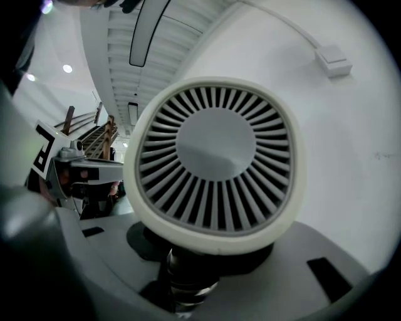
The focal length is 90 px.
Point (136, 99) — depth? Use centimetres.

around 168.8 centimetres

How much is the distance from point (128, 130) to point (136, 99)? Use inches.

around 85.9 inches

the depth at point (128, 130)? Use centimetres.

around 325.1 centimetres

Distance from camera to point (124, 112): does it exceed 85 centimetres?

yep

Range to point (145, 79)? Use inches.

around 47.3 inches

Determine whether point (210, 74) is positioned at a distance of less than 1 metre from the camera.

yep

